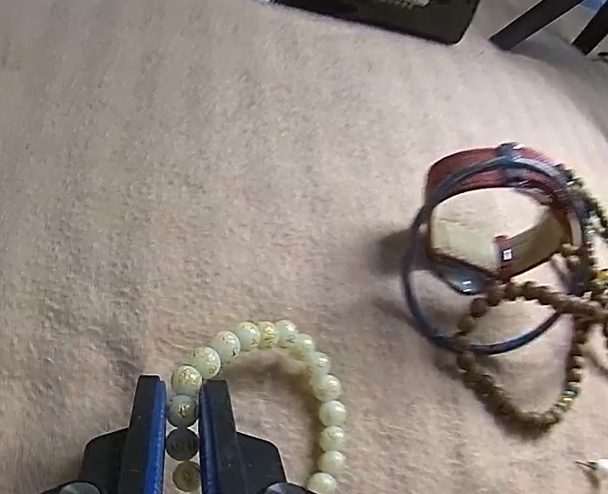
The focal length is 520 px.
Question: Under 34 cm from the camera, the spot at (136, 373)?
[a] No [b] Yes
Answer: [b] Yes

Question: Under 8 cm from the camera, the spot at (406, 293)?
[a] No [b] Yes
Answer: [a] No

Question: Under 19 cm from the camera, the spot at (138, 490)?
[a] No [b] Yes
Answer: [b] Yes

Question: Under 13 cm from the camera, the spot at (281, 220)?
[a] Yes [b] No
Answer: [b] No

